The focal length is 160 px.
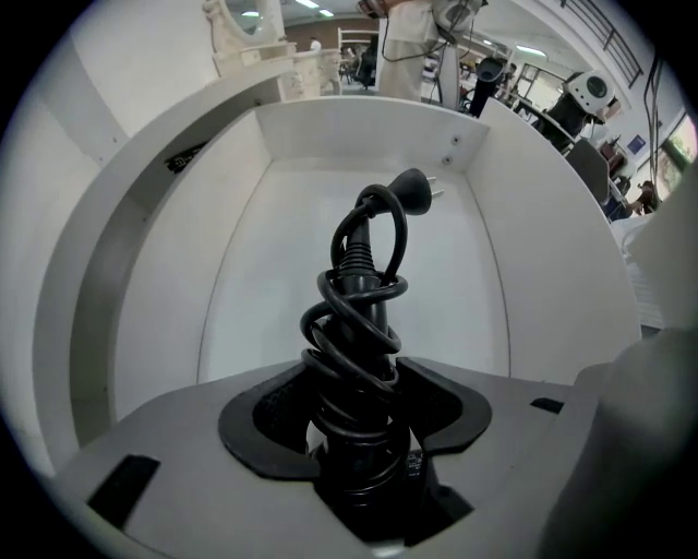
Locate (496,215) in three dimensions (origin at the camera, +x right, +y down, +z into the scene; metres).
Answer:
(0.161, -0.070, 0.142)

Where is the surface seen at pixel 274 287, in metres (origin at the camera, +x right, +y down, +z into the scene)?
(-0.066, 0.008, 0.133)

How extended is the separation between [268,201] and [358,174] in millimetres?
111

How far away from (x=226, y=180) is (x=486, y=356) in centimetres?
29.6

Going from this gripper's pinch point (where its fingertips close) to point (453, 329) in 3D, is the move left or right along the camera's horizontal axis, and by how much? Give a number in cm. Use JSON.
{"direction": "right", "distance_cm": 7.7}

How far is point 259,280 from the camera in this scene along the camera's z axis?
13.5cm

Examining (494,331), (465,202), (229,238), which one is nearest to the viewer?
(494,331)

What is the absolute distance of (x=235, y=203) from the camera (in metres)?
0.148

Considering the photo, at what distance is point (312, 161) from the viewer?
19.3cm

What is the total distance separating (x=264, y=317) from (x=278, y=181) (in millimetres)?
163

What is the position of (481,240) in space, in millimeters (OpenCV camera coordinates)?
(142, -42, 153)

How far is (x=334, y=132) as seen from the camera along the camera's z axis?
0.544 ft

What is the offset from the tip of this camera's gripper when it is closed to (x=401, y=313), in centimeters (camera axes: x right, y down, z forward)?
(3.2, -2.5, 1.8)

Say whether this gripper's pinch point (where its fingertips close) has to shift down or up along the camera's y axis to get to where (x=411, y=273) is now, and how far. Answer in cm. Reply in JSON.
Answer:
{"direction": "up", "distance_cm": 5.8}

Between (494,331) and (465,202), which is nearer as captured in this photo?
(494,331)

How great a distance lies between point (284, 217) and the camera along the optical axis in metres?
0.159

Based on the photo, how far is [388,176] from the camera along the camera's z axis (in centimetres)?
18.2

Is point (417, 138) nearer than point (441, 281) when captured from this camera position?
No

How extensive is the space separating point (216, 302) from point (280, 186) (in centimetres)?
14.8

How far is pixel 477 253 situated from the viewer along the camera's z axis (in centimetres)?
14.7

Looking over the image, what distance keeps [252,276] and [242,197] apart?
9.9 cm

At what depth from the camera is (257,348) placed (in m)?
0.116

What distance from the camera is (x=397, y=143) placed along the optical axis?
0.172m

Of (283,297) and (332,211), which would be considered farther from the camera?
(332,211)

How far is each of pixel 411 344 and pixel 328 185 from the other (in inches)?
7.24

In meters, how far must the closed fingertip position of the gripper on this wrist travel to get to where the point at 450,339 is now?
0.074

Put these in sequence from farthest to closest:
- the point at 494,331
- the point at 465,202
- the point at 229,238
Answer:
the point at 465,202 → the point at 229,238 → the point at 494,331
